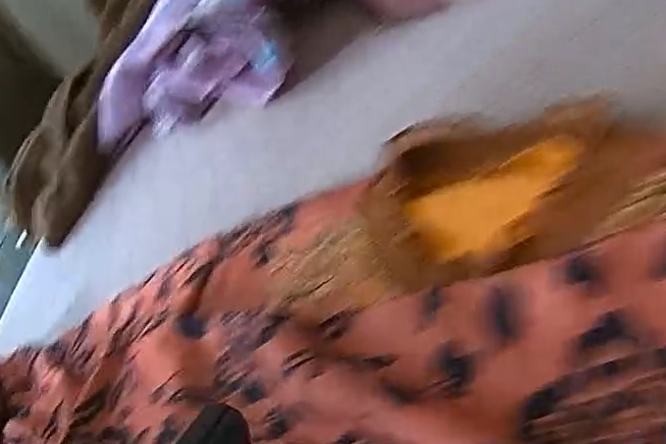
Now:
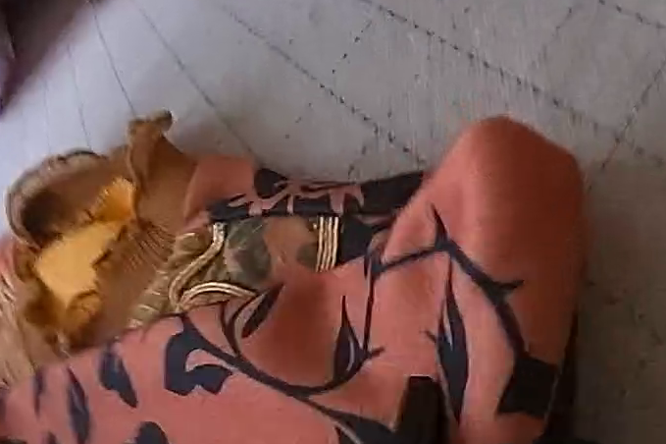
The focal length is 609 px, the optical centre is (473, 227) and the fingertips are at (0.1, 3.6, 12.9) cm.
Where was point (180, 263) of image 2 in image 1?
[655, 194]
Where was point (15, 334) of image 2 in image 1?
[366, 265]
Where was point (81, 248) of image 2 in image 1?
[510, 187]
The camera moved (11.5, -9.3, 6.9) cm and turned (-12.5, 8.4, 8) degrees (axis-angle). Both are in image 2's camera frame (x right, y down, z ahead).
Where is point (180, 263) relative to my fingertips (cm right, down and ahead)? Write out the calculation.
Match in image 1: (655, 194)
Lens distortion: too large to triangulate
Estimated depth ≈ 18.1 cm
Right of the camera ≈ -9.5 cm
Down from the camera ≈ 1.2 cm
Offset = (right, down, depth) - fingertips = (-9.5, 1.2, 18.1) - (0.1, 3.6, 12.9) = (-9.6, -2.4, 5.2) cm
If I closed now, would that point be between the fingertips? no
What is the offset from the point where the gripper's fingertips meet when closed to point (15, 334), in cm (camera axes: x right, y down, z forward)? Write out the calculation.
Match in image 1: (366, 265)
Lens distortion: too large to triangulate
Estimated depth ≈ 21.5 cm
Right of the camera ≈ -20.9 cm
Down from the camera ≈ 4.9 cm
Offset = (right, down, depth) - fingertips = (-20.9, 4.9, 21.5) - (0.1, 3.6, 12.9) = (-21.0, 1.3, 8.6) cm
If I closed now, would that point be between the fingertips? no
